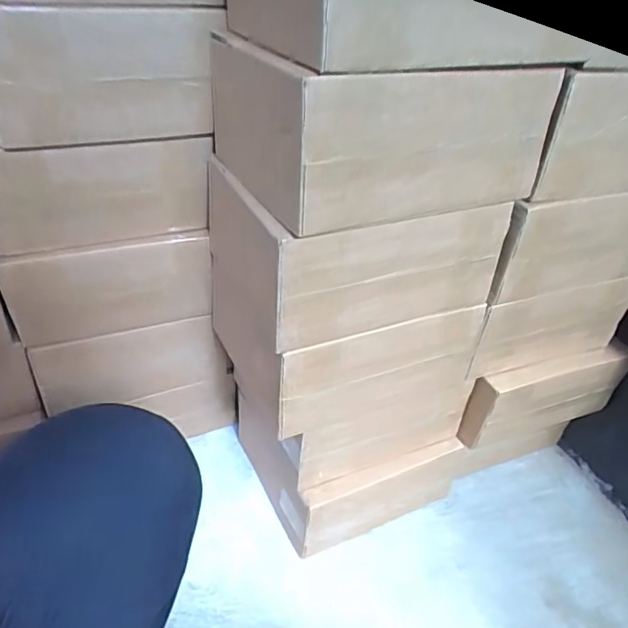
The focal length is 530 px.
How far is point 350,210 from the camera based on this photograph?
0.451m

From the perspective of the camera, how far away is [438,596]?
712 millimetres

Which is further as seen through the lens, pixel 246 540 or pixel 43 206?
pixel 246 540

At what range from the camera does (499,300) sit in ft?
2.014

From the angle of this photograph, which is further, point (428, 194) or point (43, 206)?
point (43, 206)

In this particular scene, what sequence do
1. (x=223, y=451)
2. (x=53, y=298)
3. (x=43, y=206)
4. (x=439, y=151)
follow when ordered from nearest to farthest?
(x=439, y=151), (x=43, y=206), (x=53, y=298), (x=223, y=451)

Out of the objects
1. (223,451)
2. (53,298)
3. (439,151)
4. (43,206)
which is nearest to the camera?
(439,151)

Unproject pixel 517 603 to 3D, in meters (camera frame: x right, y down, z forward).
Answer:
(0.279, 0.397, 0.729)

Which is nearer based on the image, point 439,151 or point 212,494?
point 439,151

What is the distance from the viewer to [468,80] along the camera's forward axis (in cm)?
42.5

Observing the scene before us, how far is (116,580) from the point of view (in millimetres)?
322

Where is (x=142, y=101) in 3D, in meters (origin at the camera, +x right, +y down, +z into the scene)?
(-0.172, -0.212, 0.532)

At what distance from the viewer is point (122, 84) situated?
51.2 centimetres

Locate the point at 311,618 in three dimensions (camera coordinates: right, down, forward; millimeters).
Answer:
(-3, 393, 686)

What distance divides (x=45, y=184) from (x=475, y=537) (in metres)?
0.742

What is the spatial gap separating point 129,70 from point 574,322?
608mm

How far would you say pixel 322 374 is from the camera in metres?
0.555

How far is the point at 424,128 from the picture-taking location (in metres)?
0.434

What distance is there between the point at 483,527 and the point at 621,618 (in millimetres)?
203

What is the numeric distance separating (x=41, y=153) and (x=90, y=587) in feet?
1.380

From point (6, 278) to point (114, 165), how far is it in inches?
7.33

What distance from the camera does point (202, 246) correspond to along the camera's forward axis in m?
0.667

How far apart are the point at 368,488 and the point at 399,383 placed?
0.181m
